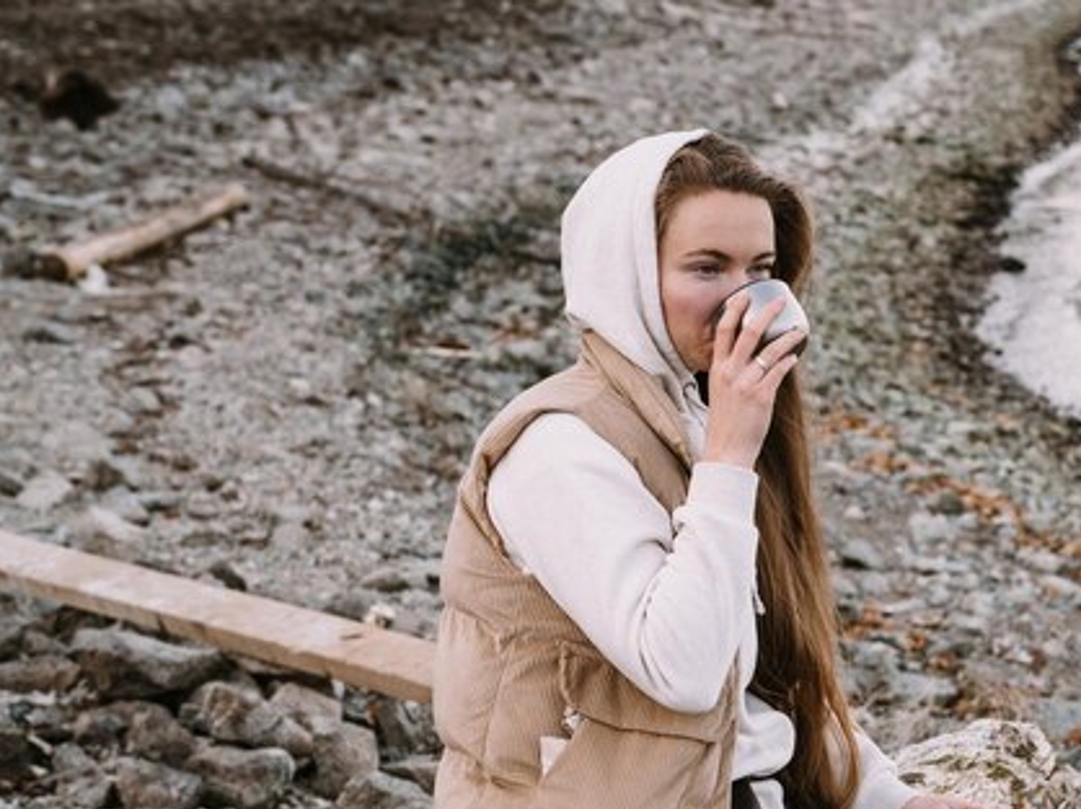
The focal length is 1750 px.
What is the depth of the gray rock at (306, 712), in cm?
674.6
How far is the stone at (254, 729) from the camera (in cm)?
647.7
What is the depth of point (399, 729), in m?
6.84
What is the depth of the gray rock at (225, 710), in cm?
655.1
